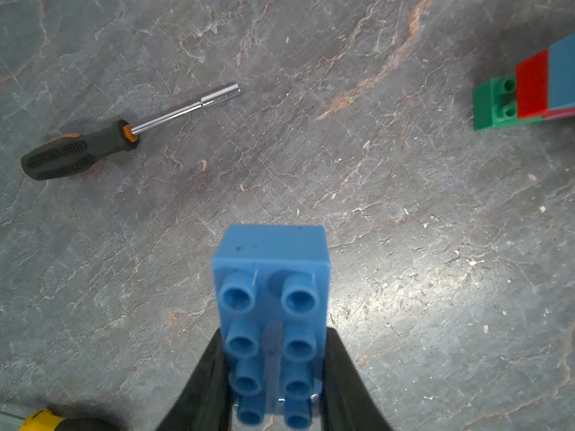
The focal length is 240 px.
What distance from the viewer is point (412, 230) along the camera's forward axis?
0.208 meters

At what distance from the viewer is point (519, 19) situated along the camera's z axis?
18.7 cm

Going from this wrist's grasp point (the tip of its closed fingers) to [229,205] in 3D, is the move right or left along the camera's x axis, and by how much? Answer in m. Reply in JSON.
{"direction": "left", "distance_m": 0.047}

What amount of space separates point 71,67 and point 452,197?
0.351 metres

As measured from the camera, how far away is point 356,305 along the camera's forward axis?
0.218 meters

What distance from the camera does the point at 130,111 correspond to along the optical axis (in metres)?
0.208

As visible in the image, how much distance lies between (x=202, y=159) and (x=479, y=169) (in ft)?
0.750

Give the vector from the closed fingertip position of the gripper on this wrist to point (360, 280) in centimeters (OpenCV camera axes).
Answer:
(6.8, 0.4, 11.9)

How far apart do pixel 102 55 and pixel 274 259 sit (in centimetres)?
26.1

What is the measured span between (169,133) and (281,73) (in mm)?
110

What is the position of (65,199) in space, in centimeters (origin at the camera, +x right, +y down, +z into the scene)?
(-21.6, -1.4, 22.0)

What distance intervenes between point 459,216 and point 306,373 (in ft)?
0.638

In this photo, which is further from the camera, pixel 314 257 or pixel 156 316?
pixel 156 316

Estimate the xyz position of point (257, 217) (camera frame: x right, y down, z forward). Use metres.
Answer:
(-0.027, 0.002, 0.213)

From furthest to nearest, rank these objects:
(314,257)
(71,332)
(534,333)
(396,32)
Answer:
(71,332) > (534,333) > (396,32) > (314,257)

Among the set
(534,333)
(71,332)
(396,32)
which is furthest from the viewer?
(71,332)

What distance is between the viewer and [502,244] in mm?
206

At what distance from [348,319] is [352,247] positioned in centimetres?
6.1

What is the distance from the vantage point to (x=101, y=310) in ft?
0.760

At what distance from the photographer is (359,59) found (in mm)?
195

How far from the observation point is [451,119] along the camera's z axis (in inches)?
7.75

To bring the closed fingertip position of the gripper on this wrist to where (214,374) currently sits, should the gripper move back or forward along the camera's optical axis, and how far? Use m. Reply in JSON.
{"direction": "back", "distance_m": 0.034}

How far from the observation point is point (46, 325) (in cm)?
23.7

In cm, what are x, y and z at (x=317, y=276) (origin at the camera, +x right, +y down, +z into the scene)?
(0.8, 1.4, 6.3)

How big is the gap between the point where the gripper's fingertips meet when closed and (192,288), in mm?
154

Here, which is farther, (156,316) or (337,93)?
(156,316)

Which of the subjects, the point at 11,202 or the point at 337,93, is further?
the point at 11,202
